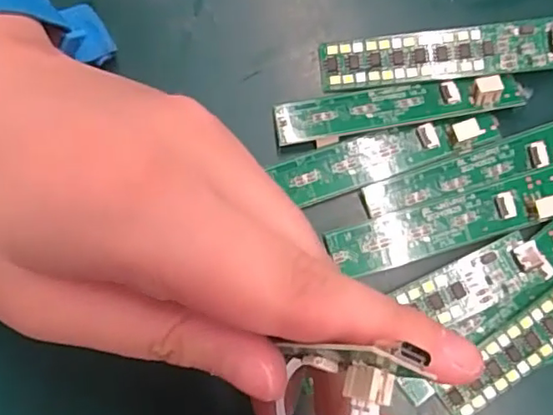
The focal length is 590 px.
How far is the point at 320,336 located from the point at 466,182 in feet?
0.35

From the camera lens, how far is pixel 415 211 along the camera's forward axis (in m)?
0.20

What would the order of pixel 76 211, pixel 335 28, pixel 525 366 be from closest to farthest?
pixel 76 211 < pixel 525 366 < pixel 335 28

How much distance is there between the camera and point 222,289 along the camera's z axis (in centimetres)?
11.0

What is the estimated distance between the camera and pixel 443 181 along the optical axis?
19.9 centimetres

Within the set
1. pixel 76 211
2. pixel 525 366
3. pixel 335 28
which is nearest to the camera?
pixel 76 211

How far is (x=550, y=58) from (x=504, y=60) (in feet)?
0.05

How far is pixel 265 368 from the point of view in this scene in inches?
4.87

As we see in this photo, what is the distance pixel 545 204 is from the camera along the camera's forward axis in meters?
0.19

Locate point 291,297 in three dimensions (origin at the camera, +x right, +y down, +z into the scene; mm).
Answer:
(3, 17, 112)

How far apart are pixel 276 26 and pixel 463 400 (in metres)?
0.14

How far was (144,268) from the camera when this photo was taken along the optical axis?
10.9cm

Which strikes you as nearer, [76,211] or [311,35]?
[76,211]

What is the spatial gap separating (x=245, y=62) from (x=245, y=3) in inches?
0.86

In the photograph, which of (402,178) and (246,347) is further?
(402,178)

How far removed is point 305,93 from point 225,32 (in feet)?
0.12

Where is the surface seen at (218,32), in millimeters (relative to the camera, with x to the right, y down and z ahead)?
(-21, -63, 214)

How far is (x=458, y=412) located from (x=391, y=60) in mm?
119

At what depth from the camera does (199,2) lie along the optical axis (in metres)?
0.22

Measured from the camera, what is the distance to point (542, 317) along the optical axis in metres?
0.19

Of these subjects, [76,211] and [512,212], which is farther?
[512,212]

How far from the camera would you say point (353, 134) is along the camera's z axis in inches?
7.93

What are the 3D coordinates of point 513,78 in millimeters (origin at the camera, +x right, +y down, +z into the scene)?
(82, -45, 205)
